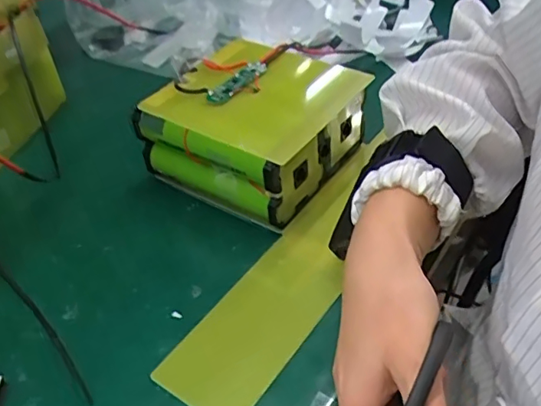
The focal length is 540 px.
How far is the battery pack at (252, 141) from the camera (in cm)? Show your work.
Opposite edges: (132, 125), (362, 125)
Actual size ≈ 19.7 cm
Size in the image = 362 - 132 = 230 px
Distance = focal length · actual size / size in the image = 540 · 19.7 / 230 = 46.3 cm
